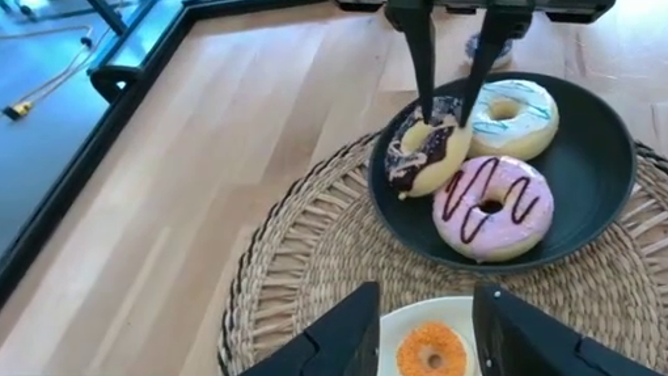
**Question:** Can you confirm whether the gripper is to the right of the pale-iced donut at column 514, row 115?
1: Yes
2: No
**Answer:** 2

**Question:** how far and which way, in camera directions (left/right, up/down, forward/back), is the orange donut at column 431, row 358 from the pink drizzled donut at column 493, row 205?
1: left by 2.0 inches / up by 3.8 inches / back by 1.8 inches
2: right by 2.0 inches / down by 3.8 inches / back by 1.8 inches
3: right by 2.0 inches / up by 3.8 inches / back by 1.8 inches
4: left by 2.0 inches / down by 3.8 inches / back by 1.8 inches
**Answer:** 4

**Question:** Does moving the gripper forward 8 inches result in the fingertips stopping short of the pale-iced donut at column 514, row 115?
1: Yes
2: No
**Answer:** 1

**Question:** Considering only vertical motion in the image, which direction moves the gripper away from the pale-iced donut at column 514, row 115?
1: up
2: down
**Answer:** 2

